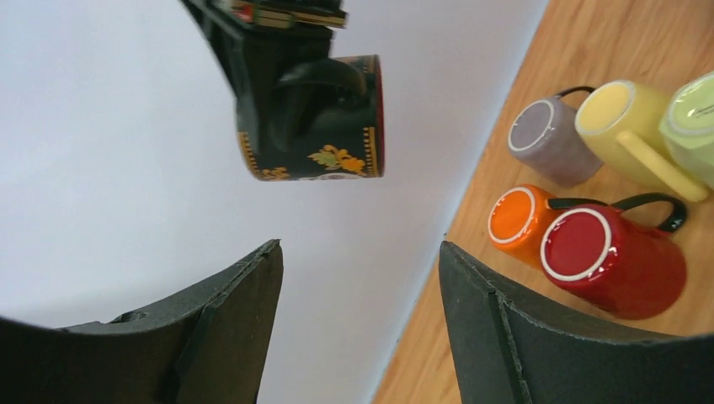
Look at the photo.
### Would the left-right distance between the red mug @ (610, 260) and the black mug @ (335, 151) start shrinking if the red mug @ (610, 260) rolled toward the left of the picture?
Yes

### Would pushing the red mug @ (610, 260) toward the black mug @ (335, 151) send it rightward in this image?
No

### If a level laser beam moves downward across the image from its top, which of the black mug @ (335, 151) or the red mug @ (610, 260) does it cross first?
The black mug

